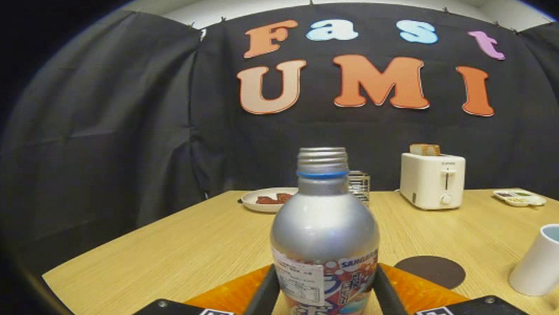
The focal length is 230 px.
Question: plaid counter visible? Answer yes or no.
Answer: no

Question: Say which is nearer to the lens: the spot at pixel (x=333, y=170) or the spot at pixel (x=477, y=100).
Answer: spot at pixel (x=333, y=170)

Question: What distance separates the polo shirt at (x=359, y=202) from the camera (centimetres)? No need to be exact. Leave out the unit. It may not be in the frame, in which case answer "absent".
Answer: absent

Question: Give the pixel coordinates of the counter. It may not be in the frame, in which case answer "absent".
Answer: (x=160, y=263)

